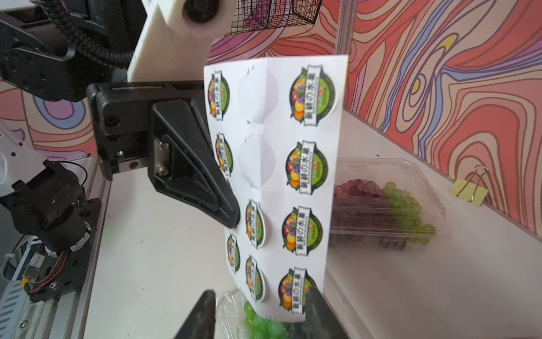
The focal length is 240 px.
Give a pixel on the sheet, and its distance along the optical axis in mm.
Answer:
(275, 180), 113 mm

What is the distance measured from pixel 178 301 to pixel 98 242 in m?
0.206

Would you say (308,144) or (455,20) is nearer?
(308,144)

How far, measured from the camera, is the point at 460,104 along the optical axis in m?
0.526

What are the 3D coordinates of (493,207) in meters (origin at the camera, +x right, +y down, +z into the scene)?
(0.442, 0.070, 0.497)

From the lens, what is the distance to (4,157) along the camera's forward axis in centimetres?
31.0

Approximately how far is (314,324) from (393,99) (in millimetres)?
718

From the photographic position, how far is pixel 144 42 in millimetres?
137

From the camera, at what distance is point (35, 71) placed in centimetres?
20.0

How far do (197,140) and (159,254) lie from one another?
0.343 meters

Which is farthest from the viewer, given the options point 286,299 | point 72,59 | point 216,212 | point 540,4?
point 540,4

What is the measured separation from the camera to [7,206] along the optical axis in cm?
33.4

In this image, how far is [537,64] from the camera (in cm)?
40.7

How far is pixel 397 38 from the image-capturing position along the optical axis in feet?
2.045

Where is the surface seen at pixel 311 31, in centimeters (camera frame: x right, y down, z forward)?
(12.0, -39.1, 72.3)

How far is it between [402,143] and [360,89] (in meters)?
0.214

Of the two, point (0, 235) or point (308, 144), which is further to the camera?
point (0, 235)

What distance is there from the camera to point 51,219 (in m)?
0.352
